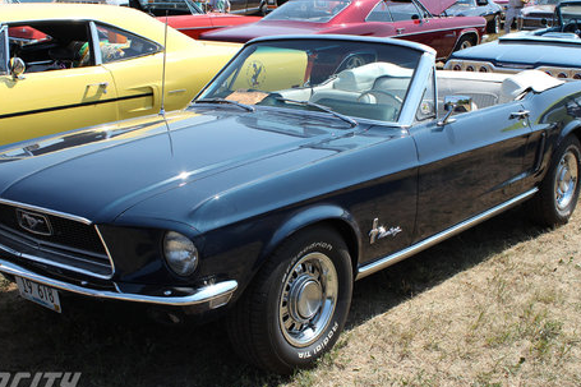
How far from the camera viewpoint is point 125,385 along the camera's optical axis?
3.07 meters

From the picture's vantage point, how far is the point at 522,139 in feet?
14.4

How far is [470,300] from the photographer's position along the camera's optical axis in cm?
398

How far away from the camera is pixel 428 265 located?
4.43 m

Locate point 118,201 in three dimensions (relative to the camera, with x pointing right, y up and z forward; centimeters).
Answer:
(-68, -3, 270)

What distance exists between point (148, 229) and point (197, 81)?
152 inches

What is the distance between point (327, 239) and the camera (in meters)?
3.08

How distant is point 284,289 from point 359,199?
581mm

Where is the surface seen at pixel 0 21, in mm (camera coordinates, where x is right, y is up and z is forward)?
(-2238, 1331, 5235)

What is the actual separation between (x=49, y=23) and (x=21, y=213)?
3098 millimetres

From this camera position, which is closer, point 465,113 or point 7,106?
point 465,113

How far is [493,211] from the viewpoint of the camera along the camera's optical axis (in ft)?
14.0

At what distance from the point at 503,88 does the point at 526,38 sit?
3.99m

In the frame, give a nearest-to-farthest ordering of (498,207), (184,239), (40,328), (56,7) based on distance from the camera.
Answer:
(184,239), (40,328), (498,207), (56,7)

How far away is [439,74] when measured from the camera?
5.45 m

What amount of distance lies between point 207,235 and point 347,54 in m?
1.92

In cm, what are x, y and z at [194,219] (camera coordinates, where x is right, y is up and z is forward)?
(-36, -10, 259)

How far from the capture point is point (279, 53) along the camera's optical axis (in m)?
4.36

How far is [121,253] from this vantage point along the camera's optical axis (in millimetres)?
2656

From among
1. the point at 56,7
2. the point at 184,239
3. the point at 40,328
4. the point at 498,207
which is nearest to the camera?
the point at 184,239

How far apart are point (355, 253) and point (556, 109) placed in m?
2.22

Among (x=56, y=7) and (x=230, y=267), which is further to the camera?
(x=56, y=7)

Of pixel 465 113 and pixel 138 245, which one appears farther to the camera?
pixel 465 113
